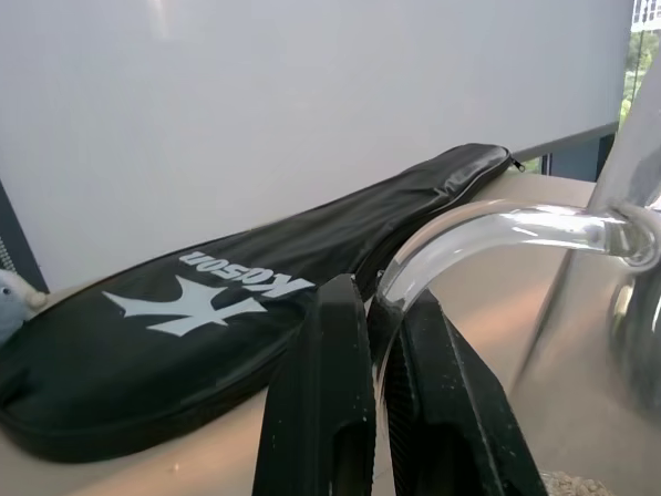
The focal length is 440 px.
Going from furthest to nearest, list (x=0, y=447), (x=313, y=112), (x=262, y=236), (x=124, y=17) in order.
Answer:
(x=313, y=112), (x=124, y=17), (x=262, y=236), (x=0, y=447)

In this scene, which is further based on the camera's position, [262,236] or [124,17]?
[124,17]

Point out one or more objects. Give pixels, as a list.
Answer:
- little oatmeal [599,495]

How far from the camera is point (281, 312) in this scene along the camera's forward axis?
1.011 ft

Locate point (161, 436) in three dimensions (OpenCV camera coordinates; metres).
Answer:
(-0.096, 0.107, 0.245)

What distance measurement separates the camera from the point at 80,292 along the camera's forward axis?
1.263 ft

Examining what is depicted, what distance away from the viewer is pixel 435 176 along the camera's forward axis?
526mm

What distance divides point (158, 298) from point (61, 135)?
37.9 centimetres

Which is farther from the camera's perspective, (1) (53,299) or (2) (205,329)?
(1) (53,299)

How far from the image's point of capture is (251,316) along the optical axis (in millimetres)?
307

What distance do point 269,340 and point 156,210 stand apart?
45.7 centimetres

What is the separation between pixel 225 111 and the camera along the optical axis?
69.1 centimetres

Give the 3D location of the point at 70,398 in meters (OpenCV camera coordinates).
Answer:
(-0.153, 0.089, 0.253)

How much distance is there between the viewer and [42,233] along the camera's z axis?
1.953 ft

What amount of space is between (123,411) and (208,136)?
0.523 m

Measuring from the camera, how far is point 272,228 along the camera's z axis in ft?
1.551

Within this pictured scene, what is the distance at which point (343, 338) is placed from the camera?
2.66 inches

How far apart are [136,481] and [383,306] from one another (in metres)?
0.215
